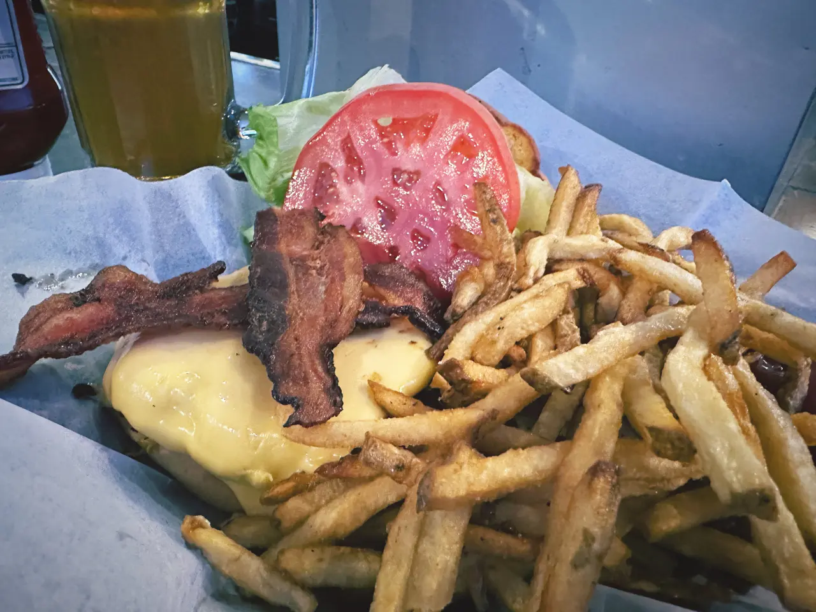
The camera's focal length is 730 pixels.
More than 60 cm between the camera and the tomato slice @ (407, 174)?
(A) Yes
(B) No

(B) No

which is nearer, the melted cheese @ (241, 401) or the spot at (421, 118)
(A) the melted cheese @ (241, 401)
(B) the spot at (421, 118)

(A) the melted cheese @ (241, 401)

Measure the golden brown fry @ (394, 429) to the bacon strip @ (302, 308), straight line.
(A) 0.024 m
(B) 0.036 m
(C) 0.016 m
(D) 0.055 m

(D) 0.055 m

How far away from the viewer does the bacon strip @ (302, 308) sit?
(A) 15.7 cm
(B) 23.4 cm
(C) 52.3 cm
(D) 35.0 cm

(B) 23.4 cm

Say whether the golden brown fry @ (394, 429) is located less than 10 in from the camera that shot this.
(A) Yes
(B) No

(A) Yes

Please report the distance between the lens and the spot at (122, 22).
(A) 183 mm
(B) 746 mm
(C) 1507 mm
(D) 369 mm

(D) 369 mm

